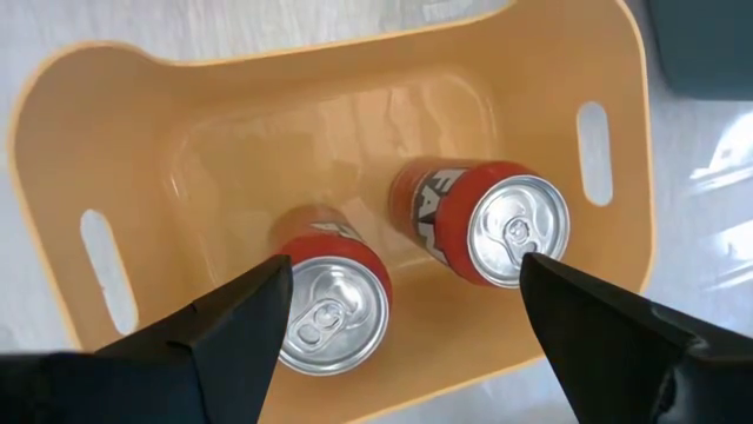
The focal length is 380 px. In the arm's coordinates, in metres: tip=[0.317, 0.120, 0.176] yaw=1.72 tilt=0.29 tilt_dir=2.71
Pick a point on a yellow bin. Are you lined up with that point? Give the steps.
Yellow bin: at (118, 153)
Spot straight below the gripper: (351, 209)
Offset right in the picture ≈ -0.125 m
Offset up in the picture ≈ 0.038 m
Picture right, in the arm's axes = (cos(yaw), sin(yaw)) = (cos(1.72), sin(1.72)) = (-0.149, 0.989)
Picture up, in the arm's axes = (-sin(yaw), cos(yaw)) = (-0.989, -0.149)
Move = offset right × picture right + offset up × picture up = -0.125 × (-0.149, 0.989) + 0.038 × (-0.989, -0.149) = (-0.019, -0.129) m
Goal = tip + move = (0.317, 0.120) + (-0.019, -0.129) = (0.298, -0.009) m
Length of the move = √((-0.019)² + (-0.129)²) = 0.130 m
Lined up (within 0.02 m)? 0.130 ≥ 0.02, so no
